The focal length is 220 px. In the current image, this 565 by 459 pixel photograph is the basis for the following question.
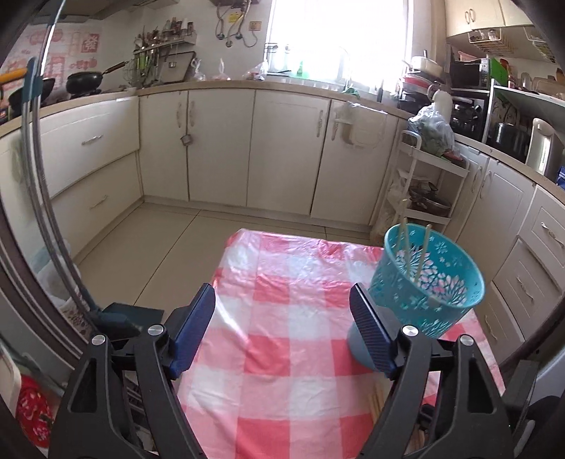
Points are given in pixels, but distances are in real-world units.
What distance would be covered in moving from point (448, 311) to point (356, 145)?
103.2 centimetres

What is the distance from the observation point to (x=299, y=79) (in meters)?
1.30

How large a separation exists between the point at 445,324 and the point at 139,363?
22.1 cm

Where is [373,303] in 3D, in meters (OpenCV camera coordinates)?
(0.043, 0.035, 0.091)

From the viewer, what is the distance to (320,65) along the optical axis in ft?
4.11

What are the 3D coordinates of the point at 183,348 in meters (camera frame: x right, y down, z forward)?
(-0.038, 0.047, 0.070)

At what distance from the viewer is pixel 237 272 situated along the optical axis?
0.34 m

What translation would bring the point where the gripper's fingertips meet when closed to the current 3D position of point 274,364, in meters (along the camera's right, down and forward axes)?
(-0.008, 0.127, 0.093)

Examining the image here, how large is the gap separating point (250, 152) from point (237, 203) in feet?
1.04

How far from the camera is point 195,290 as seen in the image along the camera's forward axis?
0.81 meters

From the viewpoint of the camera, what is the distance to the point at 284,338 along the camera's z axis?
0.26 metres

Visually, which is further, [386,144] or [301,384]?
[386,144]

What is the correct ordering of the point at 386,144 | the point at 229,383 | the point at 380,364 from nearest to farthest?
the point at 380,364
the point at 229,383
the point at 386,144

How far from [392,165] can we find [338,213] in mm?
425

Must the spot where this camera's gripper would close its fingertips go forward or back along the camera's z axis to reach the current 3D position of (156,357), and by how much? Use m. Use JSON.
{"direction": "back", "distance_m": 0.075}

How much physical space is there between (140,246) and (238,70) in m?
1.33

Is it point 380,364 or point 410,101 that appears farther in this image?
point 410,101

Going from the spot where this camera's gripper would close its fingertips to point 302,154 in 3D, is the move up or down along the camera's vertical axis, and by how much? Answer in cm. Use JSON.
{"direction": "up", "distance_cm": 42.0}

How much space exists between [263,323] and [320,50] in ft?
5.69

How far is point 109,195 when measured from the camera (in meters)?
0.92

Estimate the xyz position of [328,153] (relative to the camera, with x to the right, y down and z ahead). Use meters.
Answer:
(0.244, -0.388, 1.043)

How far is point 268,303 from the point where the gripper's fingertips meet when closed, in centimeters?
18.8

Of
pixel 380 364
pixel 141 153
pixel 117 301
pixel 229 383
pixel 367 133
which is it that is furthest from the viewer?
pixel 141 153

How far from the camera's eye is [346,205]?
3.931 feet

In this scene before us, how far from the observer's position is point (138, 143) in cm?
104.0

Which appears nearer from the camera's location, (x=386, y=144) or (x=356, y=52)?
(x=386, y=144)

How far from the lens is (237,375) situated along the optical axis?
0.20 m
